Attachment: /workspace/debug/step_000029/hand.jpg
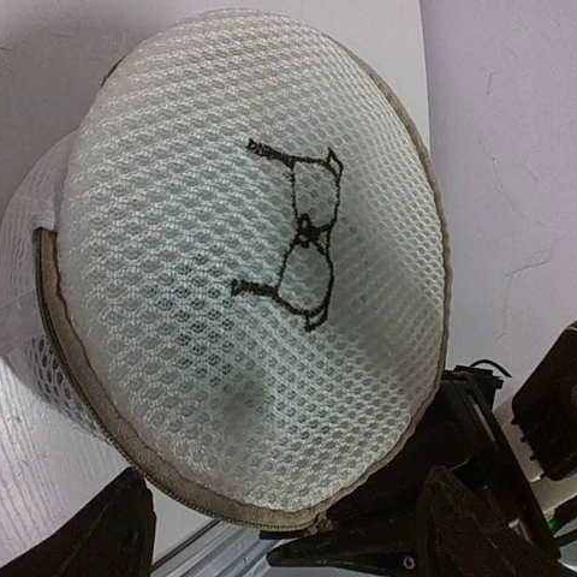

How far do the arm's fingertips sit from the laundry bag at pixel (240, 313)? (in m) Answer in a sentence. Distance is 0.047m.
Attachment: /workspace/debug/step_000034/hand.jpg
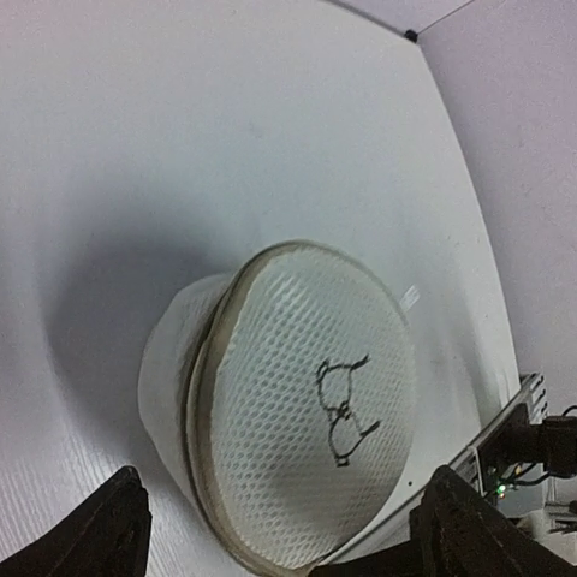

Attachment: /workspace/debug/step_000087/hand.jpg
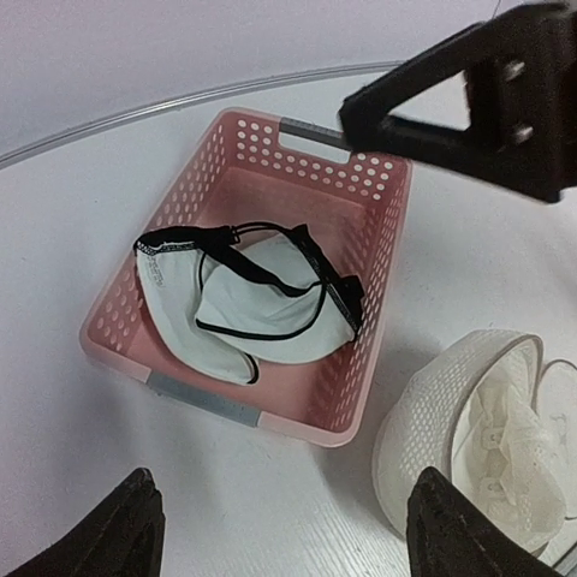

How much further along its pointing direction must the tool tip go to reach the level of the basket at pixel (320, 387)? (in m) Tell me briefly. Estimated 0.217m.
